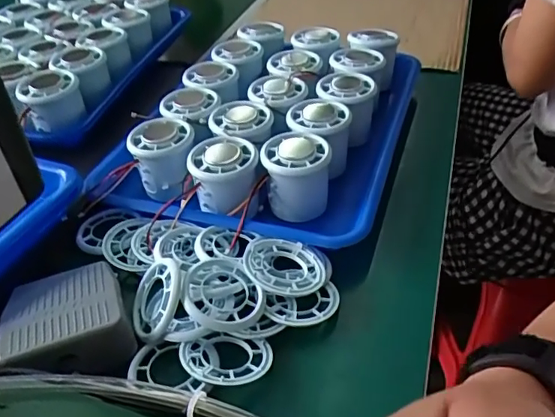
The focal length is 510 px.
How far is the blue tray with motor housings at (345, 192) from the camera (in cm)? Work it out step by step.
Endpoints: (83, 188), (415, 82)
Real span: about 32.7 cm
Span in the image = sqrt((415 - 83)^2 + (188 - 82)^2) = 349 px
Depth = focal length * real span / span in the image = 510 * 32.7 / 349 = 47.8 cm
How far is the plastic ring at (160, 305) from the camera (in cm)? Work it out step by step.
Endpoints: (171, 258), (143, 341)
Real span: about 5.9 cm
Span in the image = sqrt((171 - 143)^2 + (341 - 258)^2) = 88 px
Depth = focal length * real span / span in the image = 510 * 5.9 / 88 = 34.2 cm
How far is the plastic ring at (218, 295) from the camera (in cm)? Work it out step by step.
Endpoints: (182, 295), (264, 295)
Real span: about 5.4 cm
Span in the image = 264 - 182 = 82 px
Depth = focal length * real span / span in the image = 510 * 5.4 / 82 = 33.6 cm
